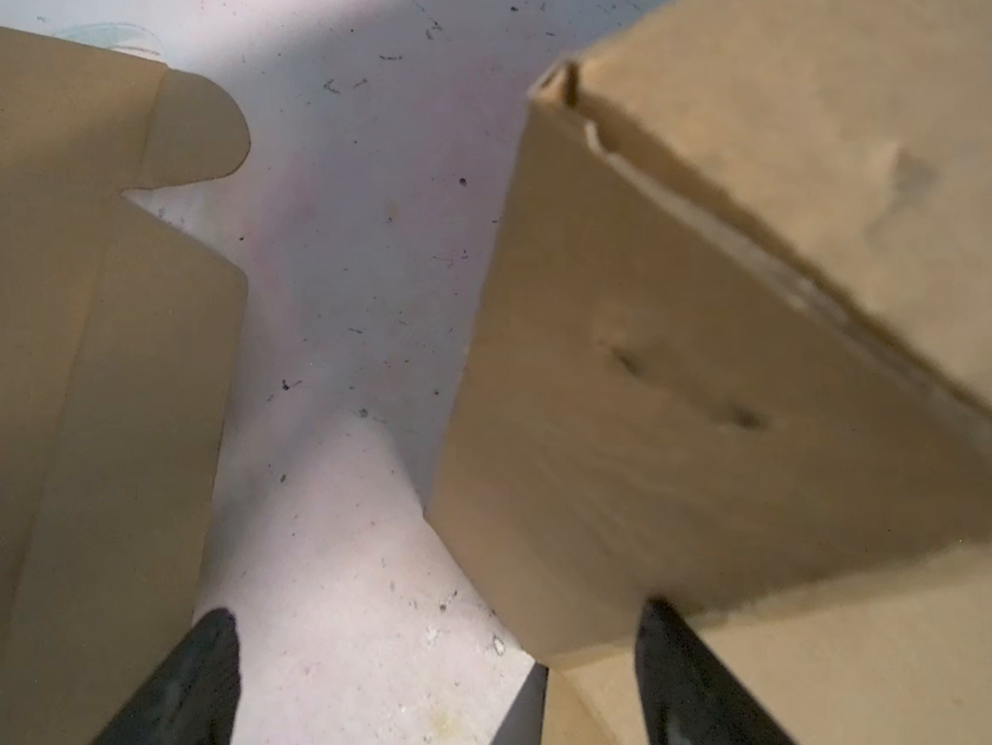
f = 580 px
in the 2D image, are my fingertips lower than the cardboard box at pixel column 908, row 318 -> yes
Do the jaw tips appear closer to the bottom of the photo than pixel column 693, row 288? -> yes
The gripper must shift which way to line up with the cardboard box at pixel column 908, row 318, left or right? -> right
